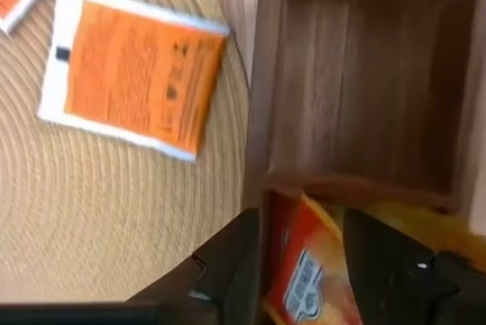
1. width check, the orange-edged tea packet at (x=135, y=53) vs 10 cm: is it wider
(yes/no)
No
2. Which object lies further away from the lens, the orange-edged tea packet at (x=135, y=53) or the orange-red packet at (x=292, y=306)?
orange-edged tea packet
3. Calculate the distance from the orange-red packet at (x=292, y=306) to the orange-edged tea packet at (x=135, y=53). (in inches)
5.1
